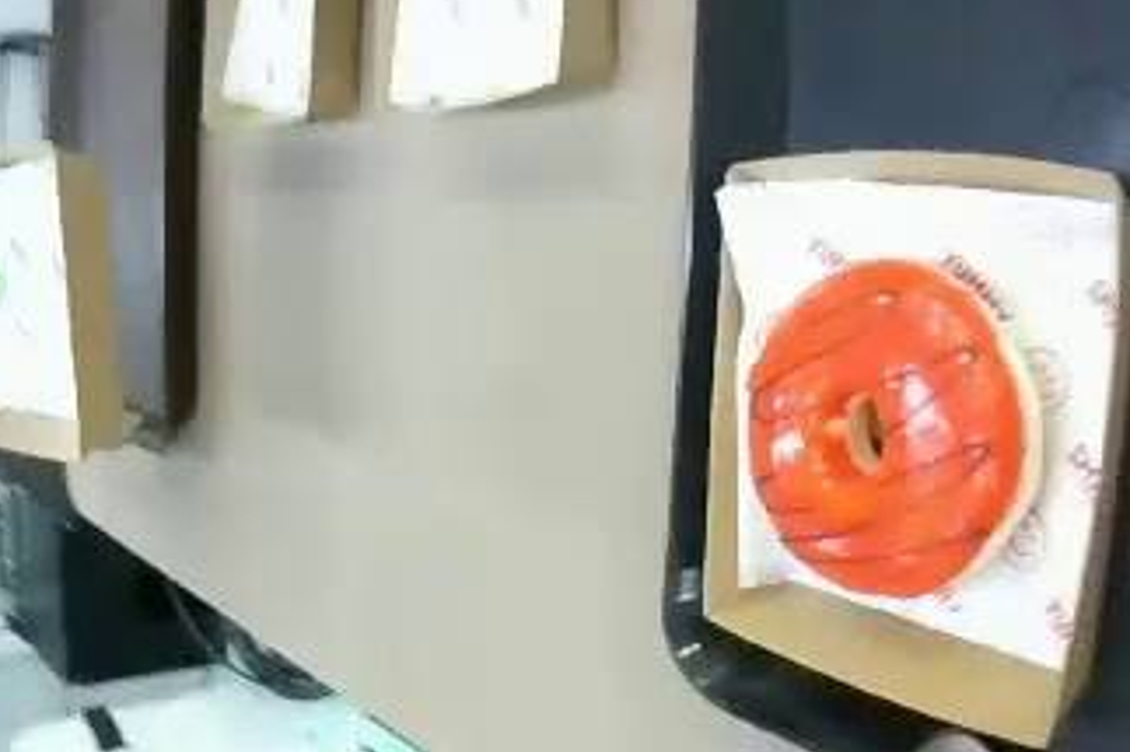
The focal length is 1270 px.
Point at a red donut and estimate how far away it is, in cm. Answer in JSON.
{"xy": [893, 407], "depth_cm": 33.0}
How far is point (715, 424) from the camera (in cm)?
38.5
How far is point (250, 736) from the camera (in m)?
1.025
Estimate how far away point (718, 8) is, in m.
0.375
